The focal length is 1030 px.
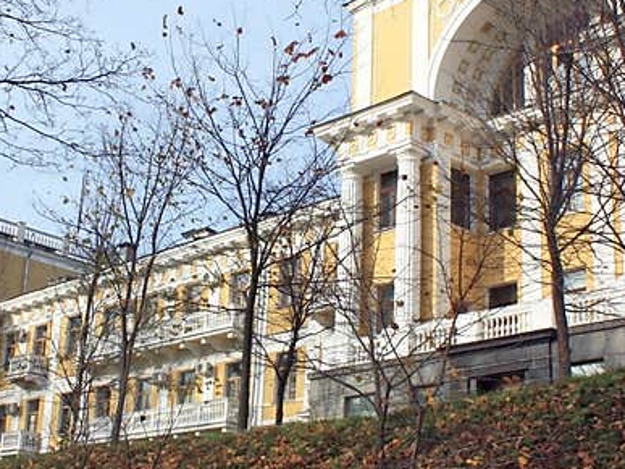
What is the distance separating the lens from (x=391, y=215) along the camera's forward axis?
31.0 meters

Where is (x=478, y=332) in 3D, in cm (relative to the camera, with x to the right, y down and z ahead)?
(413, 245, 2586)

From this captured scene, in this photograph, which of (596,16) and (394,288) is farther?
(394,288)

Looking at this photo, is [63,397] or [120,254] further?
[120,254]

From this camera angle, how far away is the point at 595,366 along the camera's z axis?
80.2 feet

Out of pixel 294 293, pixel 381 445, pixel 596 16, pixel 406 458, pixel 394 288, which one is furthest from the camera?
pixel 394 288

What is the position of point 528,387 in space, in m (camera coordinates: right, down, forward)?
(3.18, 2.26, 15.30)

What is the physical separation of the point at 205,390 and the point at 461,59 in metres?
16.9

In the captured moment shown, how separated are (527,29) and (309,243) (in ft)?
23.5

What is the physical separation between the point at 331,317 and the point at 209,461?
38.9ft

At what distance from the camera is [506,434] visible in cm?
1338

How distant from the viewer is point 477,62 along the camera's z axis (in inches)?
1243

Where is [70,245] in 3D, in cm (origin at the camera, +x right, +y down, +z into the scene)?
(-430, 18, 1801)

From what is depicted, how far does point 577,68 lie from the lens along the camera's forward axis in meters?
13.7

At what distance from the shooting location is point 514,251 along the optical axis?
28432 mm

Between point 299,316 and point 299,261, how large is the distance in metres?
3.26

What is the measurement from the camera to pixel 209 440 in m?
16.8

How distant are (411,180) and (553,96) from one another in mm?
13365

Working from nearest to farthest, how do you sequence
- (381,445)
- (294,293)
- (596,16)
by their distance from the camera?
(381,445), (596,16), (294,293)

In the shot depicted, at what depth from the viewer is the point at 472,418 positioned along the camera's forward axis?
1452 centimetres

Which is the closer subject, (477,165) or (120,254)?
(120,254)

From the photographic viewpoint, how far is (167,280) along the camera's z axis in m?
40.6

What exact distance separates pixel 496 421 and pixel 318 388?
543 inches
